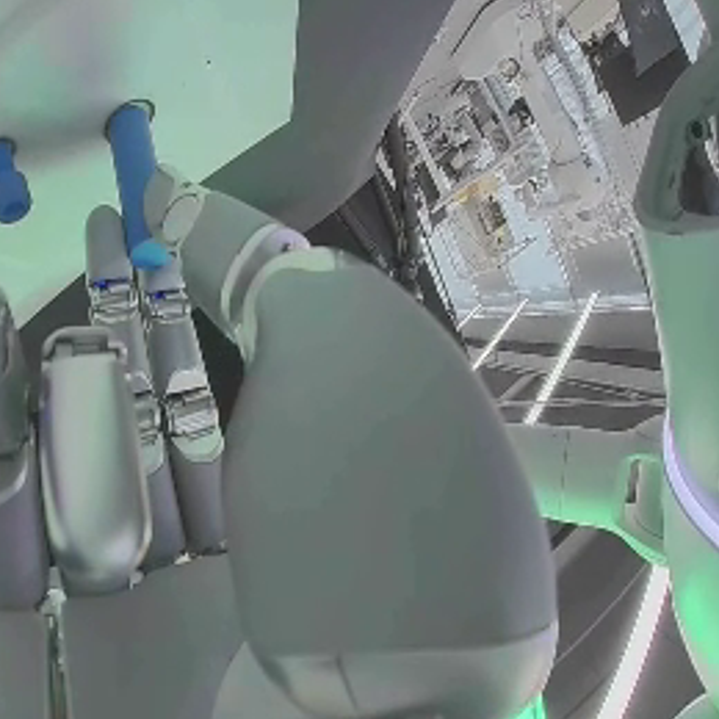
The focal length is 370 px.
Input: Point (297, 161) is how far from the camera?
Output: 31.3 centimetres.
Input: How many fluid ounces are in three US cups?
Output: 24 fluid ounces
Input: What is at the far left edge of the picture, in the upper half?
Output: It is a short blue peg sticking out of a pale surface.
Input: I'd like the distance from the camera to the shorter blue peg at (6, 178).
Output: 7.0 centimetres.
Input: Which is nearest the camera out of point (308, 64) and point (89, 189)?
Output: Point (89, 189).
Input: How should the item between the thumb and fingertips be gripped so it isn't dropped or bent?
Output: Gently but firmly, without twisting
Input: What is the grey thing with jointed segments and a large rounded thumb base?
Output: A robot hand
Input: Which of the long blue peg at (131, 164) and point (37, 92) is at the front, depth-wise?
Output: Point (37, 92).
